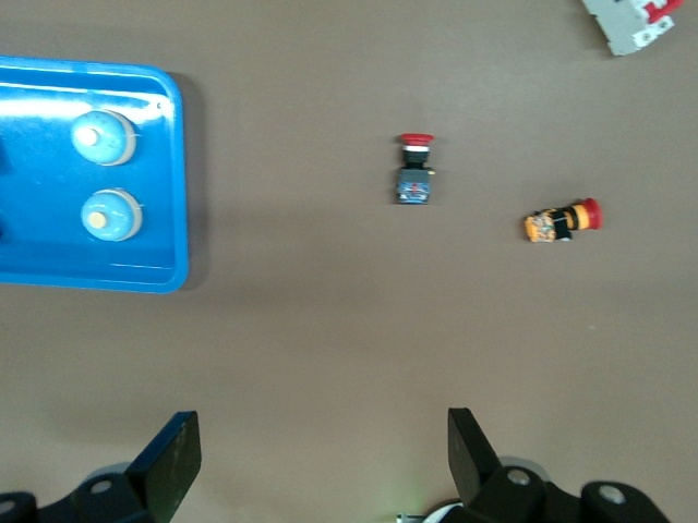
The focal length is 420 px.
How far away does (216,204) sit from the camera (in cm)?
52.2

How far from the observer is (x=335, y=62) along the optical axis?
47.3 centimetres

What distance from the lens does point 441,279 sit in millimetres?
538

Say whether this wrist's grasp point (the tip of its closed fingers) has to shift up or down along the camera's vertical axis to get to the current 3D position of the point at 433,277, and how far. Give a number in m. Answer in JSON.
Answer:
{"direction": "up", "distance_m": 0.042}

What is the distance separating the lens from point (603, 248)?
52.0 centimetres

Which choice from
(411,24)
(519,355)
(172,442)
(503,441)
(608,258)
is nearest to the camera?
(172,442)

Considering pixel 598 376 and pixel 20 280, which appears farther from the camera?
pixel 598 376

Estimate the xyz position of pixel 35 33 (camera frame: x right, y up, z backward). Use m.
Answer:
(-0.359, 0.262, -0.477)

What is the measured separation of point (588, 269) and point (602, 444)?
0.872 ft

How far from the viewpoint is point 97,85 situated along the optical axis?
19.01 inches

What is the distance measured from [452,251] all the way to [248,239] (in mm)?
256

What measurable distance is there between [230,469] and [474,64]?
0.640m

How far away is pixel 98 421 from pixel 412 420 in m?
0.459

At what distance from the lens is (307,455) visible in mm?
618

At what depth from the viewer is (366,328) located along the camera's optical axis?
0.560 meters

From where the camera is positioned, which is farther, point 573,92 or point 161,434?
point 573,92

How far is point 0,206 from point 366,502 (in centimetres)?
64.9

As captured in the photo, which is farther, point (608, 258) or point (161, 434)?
point (608, 258)

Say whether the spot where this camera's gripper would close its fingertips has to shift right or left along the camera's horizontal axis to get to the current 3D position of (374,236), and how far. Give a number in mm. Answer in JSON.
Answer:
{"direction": "right", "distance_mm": 39}

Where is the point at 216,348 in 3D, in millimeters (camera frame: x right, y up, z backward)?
(-184, -116, -576)

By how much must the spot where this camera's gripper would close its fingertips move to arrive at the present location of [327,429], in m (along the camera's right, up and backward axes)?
(-0.023, -0.180, -0.441)

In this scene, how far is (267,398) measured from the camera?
593 mm

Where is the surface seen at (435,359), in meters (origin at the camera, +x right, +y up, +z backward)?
(0.113, -0.129, -0.568)

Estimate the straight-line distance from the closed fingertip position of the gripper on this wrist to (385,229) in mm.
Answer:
377

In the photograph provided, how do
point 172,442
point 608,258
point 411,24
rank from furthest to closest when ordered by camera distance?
point 608,258 > point 411,24 > point 172,442

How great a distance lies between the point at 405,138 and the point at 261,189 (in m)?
0.182

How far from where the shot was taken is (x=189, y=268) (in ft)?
1.792
